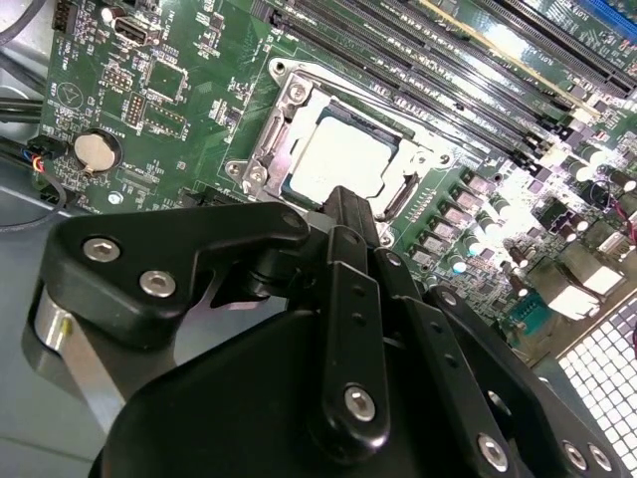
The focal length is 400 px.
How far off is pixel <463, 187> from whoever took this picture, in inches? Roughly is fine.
8 in.
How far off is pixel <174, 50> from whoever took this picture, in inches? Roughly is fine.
7 in.
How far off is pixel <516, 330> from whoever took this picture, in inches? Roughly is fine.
10 in.
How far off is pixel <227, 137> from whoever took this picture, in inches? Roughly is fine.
8 in.
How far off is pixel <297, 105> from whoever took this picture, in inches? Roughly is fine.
7 in.
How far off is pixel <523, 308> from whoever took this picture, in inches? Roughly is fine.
10 in.
